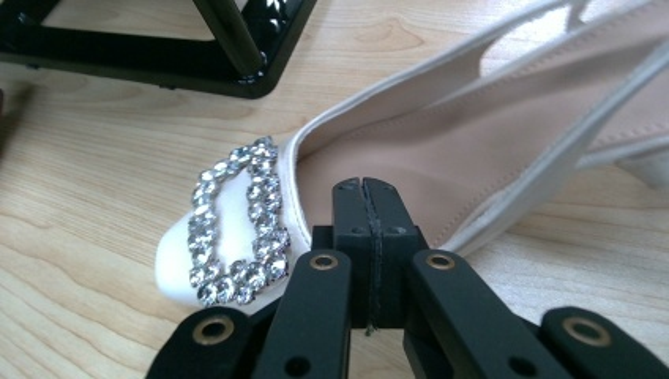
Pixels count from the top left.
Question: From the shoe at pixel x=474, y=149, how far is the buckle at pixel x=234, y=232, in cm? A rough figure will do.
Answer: 10 centimeters

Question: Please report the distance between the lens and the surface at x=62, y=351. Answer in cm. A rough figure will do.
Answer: 15 centimeters

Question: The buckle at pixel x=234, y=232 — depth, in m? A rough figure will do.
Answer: 0.11 meters

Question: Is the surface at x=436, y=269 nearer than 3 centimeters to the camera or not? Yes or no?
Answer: No

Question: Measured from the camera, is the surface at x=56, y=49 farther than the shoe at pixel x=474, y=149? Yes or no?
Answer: Yes

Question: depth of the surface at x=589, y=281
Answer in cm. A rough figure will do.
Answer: 12 centimeters

